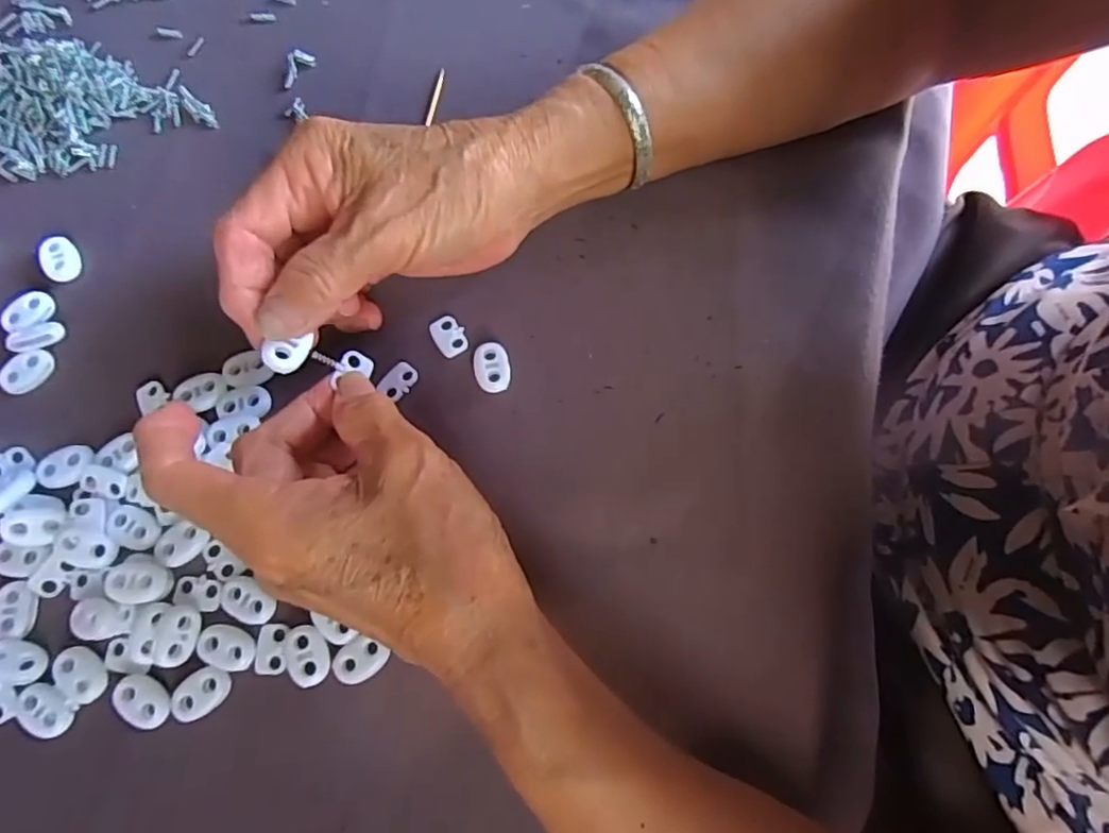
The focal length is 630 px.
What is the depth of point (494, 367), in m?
0.274
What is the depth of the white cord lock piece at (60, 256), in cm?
29.3
